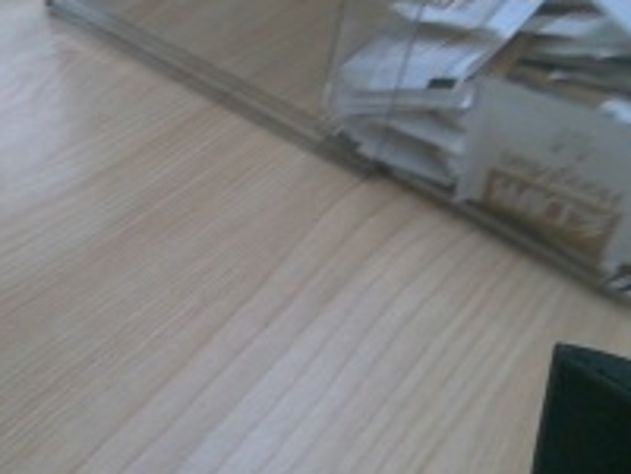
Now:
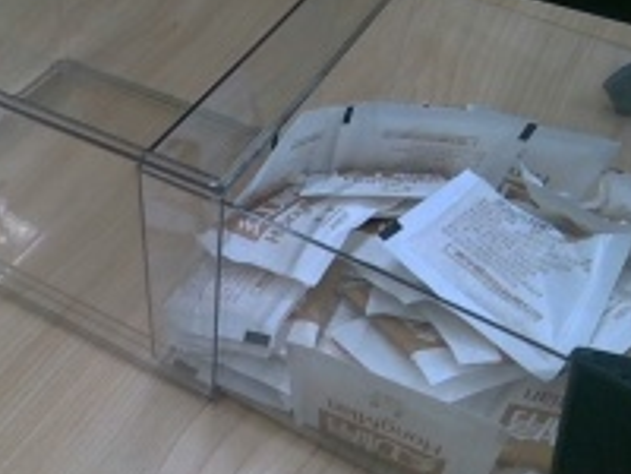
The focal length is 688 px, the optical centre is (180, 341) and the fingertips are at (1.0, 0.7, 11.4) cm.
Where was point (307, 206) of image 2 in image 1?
out of view
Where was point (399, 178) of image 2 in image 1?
out of view
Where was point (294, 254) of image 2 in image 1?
[488, 14]
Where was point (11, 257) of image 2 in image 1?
[185, 42]
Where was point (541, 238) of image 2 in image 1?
out of view
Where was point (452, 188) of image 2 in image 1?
out of view
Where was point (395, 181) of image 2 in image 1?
out of view
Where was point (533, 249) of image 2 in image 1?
out of view
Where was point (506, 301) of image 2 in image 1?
out of view
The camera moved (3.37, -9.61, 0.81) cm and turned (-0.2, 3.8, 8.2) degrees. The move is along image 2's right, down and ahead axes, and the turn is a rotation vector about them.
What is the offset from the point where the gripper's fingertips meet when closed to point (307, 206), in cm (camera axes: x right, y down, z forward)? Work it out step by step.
In image 1: out of view, so can't triangulate
Depth by eye ≈ 24.8 cm
Right of the camera = (x - centre x) · depth / focal length = (307 - 180) · 24.8 / 688 = 4.6 cm
Down from the camera = (y - centre y) · depth / focal length = (206 - 341) · 24.8 / 688 = -4.9 cm
From the fingertips = (right, down, depth) - fingertips = (4.6, -4.9, 24.8) - (1.0, 0.7, 11.4) = (3.6, -5.6, 13.4) cm
Between the fingers? no
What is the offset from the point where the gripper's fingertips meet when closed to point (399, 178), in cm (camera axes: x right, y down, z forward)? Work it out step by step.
In image 1: out of view, so can't triangulate
Depth by eye ≈ 26.3 cm
Right of the camera = (x - centre x) · depth / focal length = (399 - 180) · 26.3 / 688 = 8.4 cm
Down from the camera = (y - centre y) · depth / focal length = (178 - 341) · 26.3 / 688 = -6.2 cm
From the fingertips = (right, down, depth) - fingertips = (8.4, -6.2, 26.3) - (1.0, 0.7, 11.4) = (7.4, -6.9, 14.9) cm
Between the fingers? no
